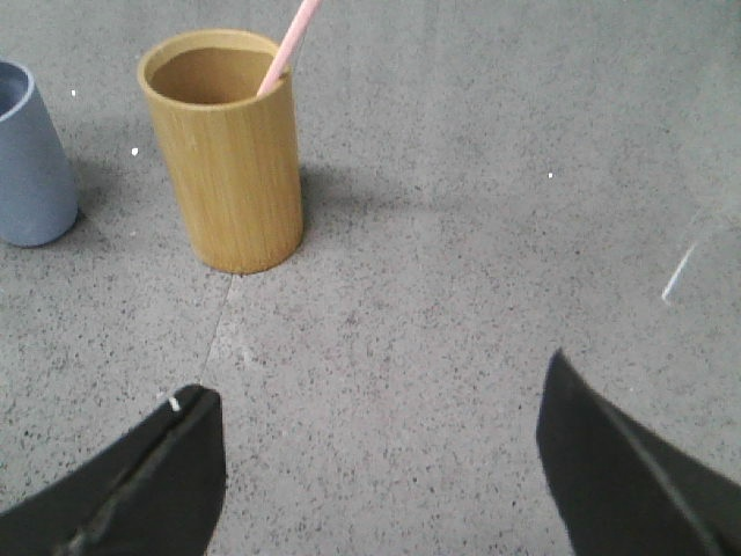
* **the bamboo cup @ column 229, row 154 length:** 151 mm
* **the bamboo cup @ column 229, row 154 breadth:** 75 mm
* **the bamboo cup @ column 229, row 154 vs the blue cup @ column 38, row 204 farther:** the blue cup
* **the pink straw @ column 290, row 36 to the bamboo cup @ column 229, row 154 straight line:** 70 mm
